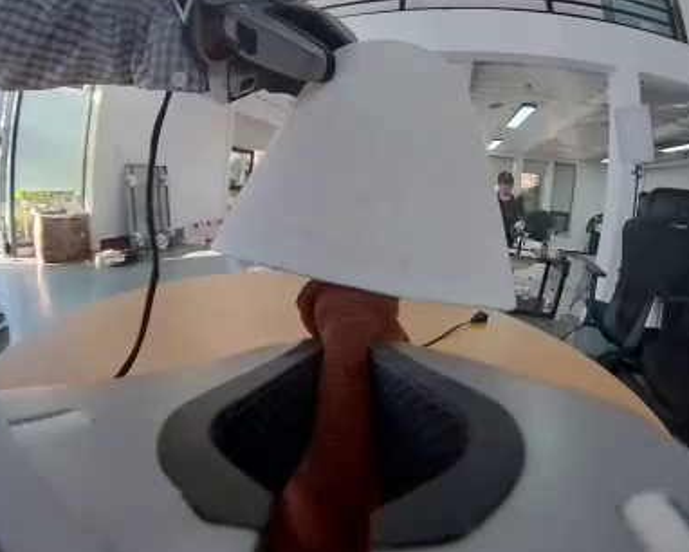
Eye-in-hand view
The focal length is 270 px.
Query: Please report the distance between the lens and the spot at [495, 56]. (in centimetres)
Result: The camera is 164.5 centimetres from the spot at [495, 56].
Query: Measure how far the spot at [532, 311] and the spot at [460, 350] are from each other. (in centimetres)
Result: Roughly 219.2 centimetres in a straight line.
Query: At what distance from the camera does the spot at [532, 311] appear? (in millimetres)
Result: Its depth is about 2134 millimetres.
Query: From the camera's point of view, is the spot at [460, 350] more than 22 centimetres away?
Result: Yes
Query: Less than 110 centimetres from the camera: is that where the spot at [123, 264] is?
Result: No
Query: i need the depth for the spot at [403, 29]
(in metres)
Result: Maybe 1.754 metres.
